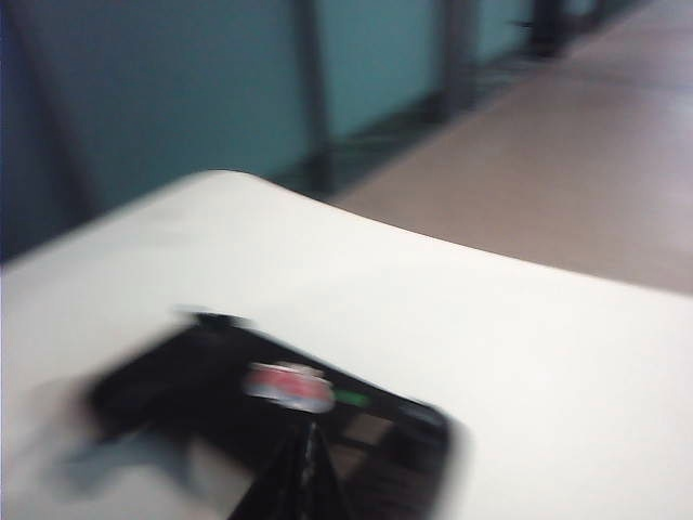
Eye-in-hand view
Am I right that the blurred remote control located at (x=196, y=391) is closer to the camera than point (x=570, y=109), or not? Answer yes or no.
Yes
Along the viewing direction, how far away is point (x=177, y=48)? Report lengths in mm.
1458mm
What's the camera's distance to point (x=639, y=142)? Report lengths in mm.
2486mm
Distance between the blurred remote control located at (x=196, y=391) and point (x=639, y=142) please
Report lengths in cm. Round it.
275cm
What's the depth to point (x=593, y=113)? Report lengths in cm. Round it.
289cm
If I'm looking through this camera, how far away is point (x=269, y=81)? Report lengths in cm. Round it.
178cm
